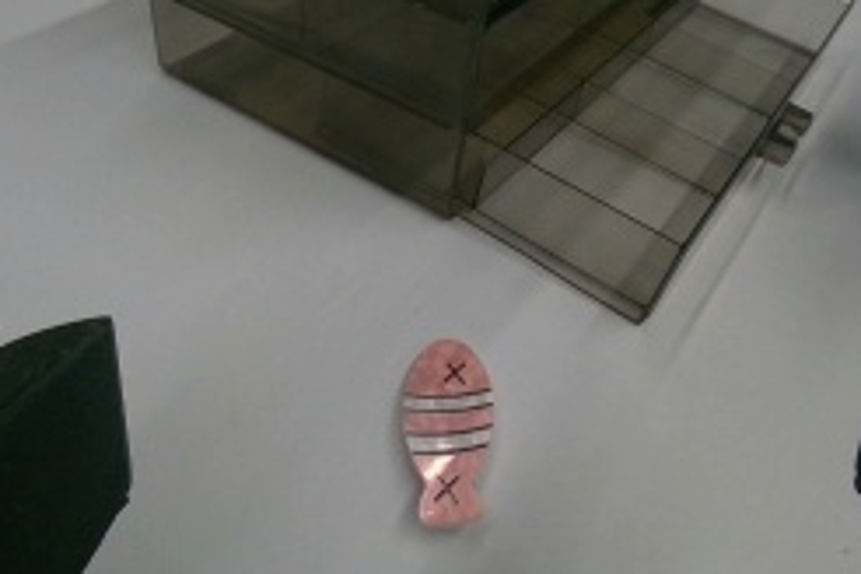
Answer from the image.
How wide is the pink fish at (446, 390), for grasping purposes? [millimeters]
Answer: 22 mm
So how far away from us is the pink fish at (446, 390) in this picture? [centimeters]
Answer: 19.9 cm
